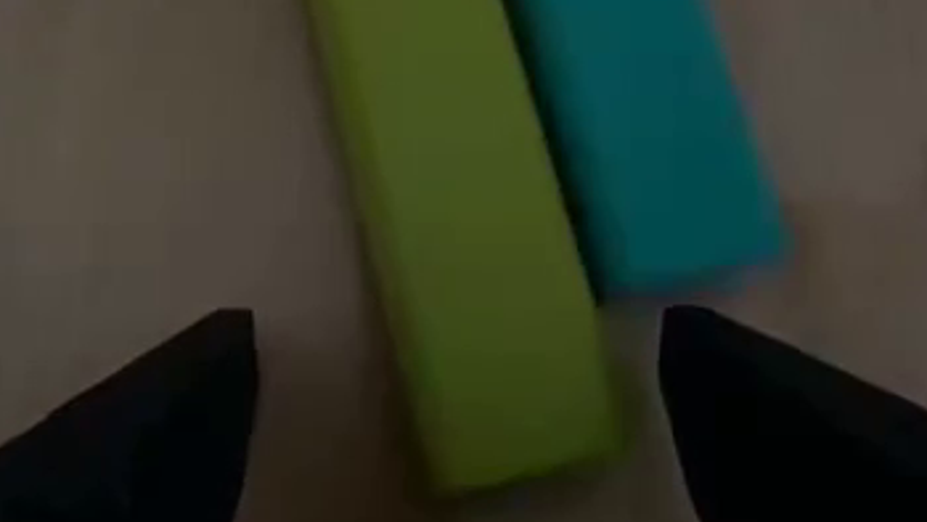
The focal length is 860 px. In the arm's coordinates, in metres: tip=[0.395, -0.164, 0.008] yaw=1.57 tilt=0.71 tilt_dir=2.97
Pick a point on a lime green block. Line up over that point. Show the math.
Lime green block: at (456, 186)
Going straight down, the gripper lands at: (461, 348)
Error right in the image ≈ -0.002 m
Error up in the image ≈ 0.019 m
Image right, in the arm's axes = (cos(yaw), sin(yaw)) = (cos(1.57), sin(1.57)) = (0.001, 1.000)
Image up, in the arm's axes = (-sin(yaw), cos(yaw)) = (-1.000, 0.001)
Move = error right × image right + error up × image up = -0.002 × (0.001, 1.000) + 0.019 × (-1.000, 0.001) = (-0.019, -0.002) m
Goal = tip + move = (0.395, -0.164) + (-0.019, -0.002) = (0.376, -0.166) m
Distance to move = √((-0.019)² + (-0.002)²) = 0.019 m
Lined up before the move (within 0.02 m)? 0.019 < 0.02, so yes
